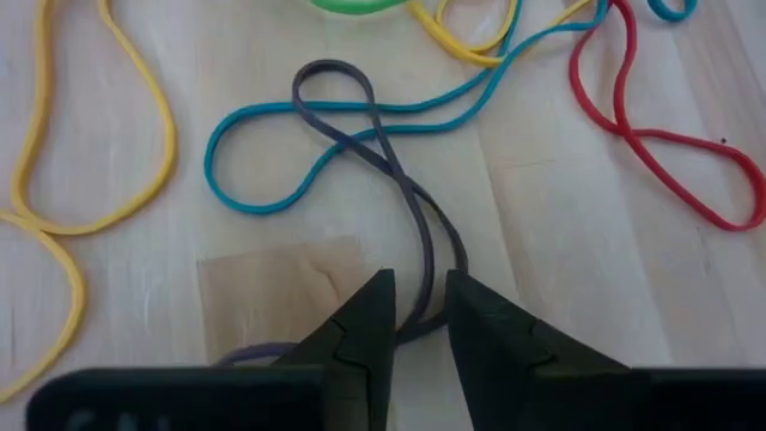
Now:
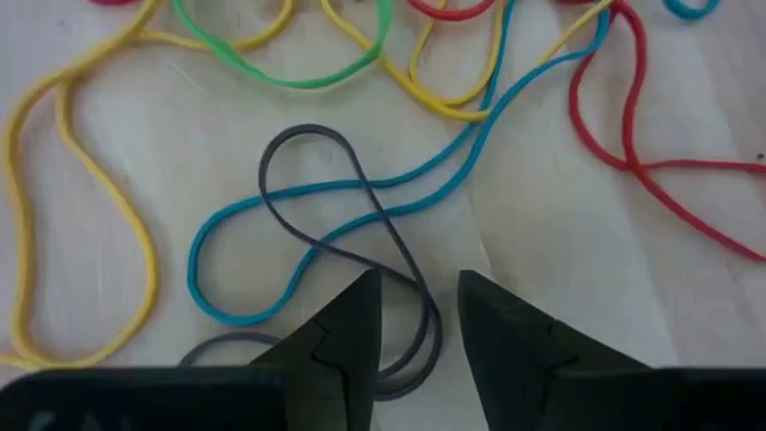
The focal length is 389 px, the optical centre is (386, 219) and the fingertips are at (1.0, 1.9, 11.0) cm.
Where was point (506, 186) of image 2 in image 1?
[512, 129]
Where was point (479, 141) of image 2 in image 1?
[491, 86]
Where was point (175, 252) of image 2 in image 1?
[195, 133]
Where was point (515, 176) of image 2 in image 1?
[520, 122]
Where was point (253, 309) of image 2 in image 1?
[265, 199]
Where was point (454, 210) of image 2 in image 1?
[464, 143]
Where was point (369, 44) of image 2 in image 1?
out of view
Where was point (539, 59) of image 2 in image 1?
[548, 23]
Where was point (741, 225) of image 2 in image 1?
[711, 195]
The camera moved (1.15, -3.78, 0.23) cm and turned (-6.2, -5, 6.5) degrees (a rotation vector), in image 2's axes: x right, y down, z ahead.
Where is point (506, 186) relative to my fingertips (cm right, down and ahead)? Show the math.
In image 1: (512, 129)
Lens distortion: small
Corrected for the turn = (512, 129) rotated by (6.2, 5, -6.5) degrees = (541, 63)
Parallax in y = 63 - 186 = -123 px
Pixels from centre = 63 - 219 = -156 px
Depth = (focal length * move down - pixels from centre * move ahead) / parallax = (389 * (-3.78) - (-156) * 0.23) / (-123) = (-1470.42 - (-35.88)) / (-123) = -1434.54 / (-123) = 11.7 cm
Right of the camera = (x - centre x) * depth / focal length = (506 - 386) * 11.7 / 389 = 3.6 cm
Down from the camera = (y - centre y) * depth / focal length = (186 - 219) * 11.7 / 389 = -1.0 cm
Offset = (right, down, depth) - fingertips = (3.6, -1.0, 11.7) - (1.0, 1.9, 11.0) = (2.6, -2.9, 0.7) cm
Between the fingers? no
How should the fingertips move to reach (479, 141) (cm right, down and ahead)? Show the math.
In image 1: (491, 86)
Lens distortion: small
Corrected for the turn = (491, 86) rotated by (6.2, 5, -6.5) degrees = (515, 18)
Parallax in y = 18 - 141 = -123 px
Pixels from centre = 18 - 219 = -201 px
Depth = (focal length * move down - pixels from centre * move ahead) / parallax = (389 * (-3.78) - (-201) * 0.23) / (-123) = (-1470.42 - (-46.23)) / (-123) = -1424.19 / (-123) = 11.6 cm
Right of the camera = (x - centre x) * depth / focal length = (479 - 386) * 11.6 / 389 = 2.8 cm
Down from the camera = (y - centre y) * depth / focal length = (141 - 219) * 11.6 / 389 = -2.3 cm
Offset = (right, down, depth) - fingertips = (2.8, -2.3, 11.6) - (1.0, 1.9, 11.0) = (1.8, -4.2, 0.6) cm
Between the fingers? no
